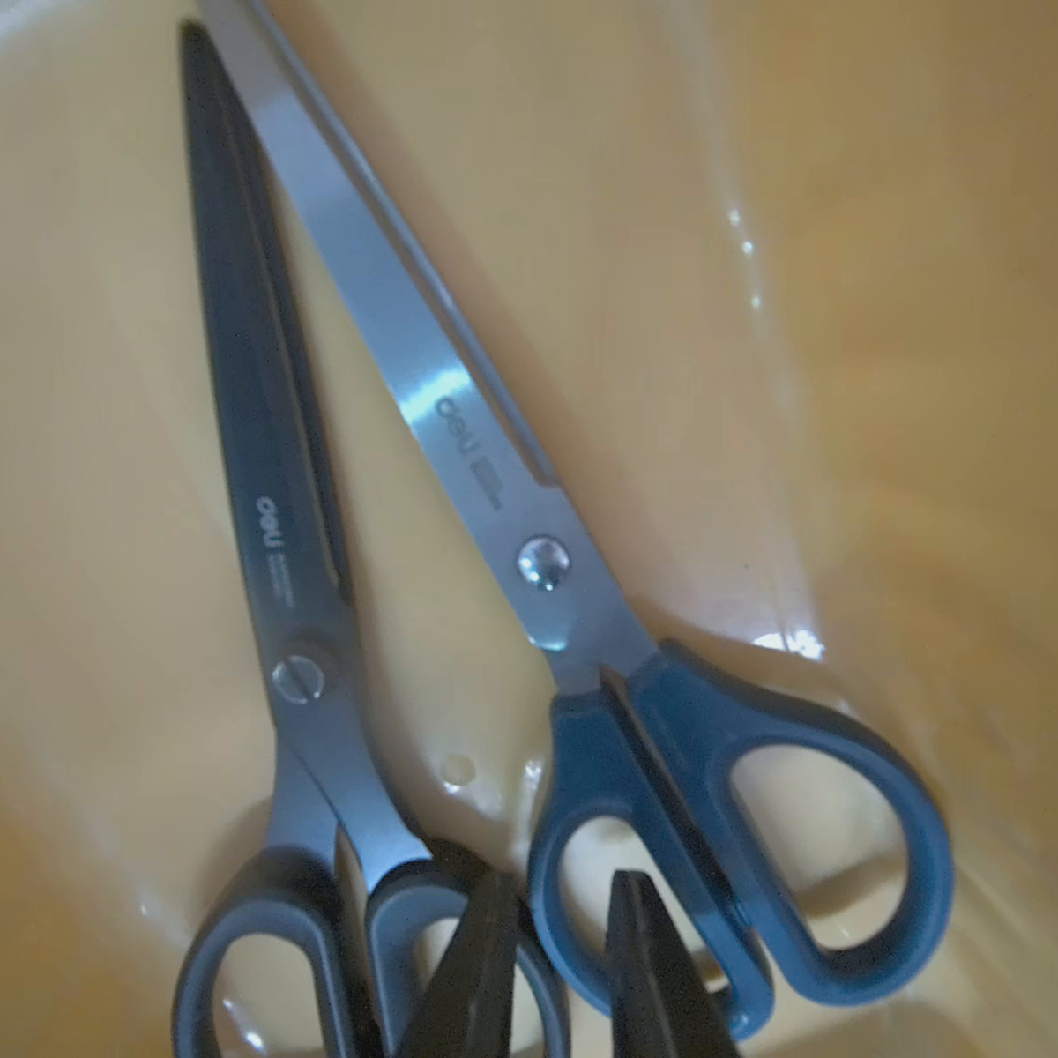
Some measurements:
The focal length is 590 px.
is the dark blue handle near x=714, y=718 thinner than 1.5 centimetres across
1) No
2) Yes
1) No

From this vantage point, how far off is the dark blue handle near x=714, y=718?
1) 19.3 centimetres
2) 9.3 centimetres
2) 9.3 centimetres

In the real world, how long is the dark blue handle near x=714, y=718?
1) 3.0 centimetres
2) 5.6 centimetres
2) 5.6 centimetres

